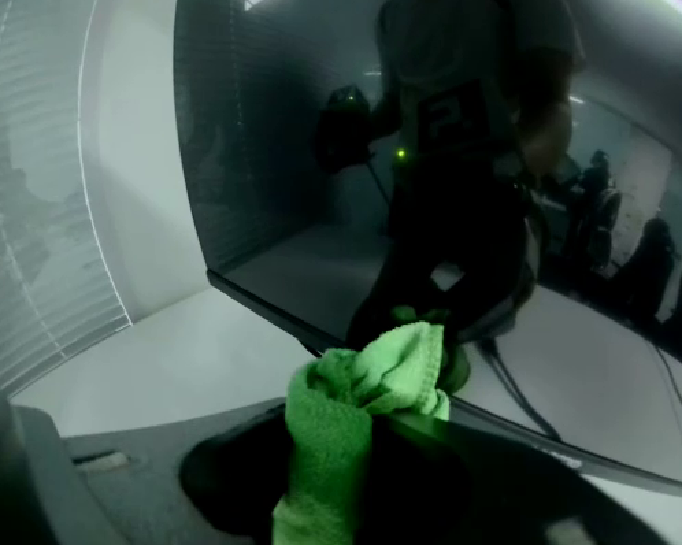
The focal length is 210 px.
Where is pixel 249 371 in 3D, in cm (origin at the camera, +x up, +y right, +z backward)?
(-11.8, -10.9, -21.6)

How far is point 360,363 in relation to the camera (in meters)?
0.09

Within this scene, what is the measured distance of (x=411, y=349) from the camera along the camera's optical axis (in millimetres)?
89

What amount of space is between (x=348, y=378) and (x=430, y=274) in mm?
62

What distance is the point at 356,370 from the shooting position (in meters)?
0.08

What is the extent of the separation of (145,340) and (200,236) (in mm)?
221

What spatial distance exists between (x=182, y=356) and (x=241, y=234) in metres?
0.22

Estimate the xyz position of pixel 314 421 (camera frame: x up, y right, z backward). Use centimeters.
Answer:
(-5.2, -0.9, -6.1)

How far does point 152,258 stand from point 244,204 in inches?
12.65

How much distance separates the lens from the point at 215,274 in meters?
0.18

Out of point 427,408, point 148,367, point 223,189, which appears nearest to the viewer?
point 427,408

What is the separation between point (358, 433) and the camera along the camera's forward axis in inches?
2.34

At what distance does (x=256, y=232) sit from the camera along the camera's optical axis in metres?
0.12

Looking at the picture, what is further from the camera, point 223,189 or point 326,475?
point 223,189

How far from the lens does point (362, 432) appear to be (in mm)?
60

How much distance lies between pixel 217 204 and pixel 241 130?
6.2cm

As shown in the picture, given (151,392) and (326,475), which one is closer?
(326,475)

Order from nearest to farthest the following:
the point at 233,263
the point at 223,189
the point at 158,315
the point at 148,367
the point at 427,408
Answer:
1. the point at 427,408
2. the point at 223,189
3. the point at 233,263
4. the point at 148,367
5. the point at 158,315

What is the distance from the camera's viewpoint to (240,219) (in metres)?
0.13

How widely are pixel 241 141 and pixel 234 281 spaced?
0.11m

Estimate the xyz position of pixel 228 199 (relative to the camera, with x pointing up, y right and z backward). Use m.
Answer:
(0.051, -0.076, -0.127)

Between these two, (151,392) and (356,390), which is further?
(151,392)

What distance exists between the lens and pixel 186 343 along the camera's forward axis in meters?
0.24
